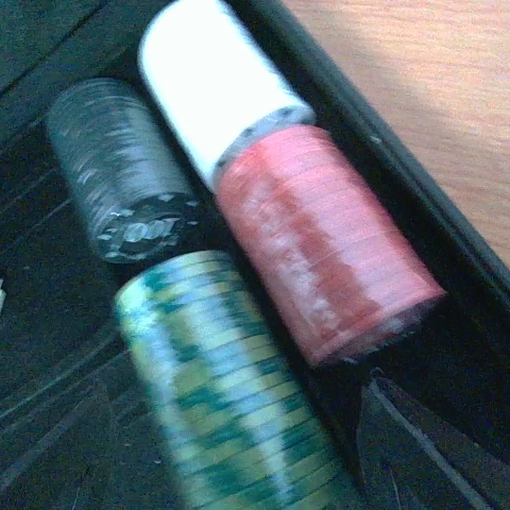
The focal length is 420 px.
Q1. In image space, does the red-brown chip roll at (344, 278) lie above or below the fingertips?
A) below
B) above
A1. B

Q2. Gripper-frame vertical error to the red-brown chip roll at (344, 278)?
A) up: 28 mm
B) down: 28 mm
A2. A

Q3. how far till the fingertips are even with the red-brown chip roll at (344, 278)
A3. 9 mm.

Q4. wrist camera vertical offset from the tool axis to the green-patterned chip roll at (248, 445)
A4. Down: 3 mm.

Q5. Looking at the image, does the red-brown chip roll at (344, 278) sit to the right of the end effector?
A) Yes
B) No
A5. A

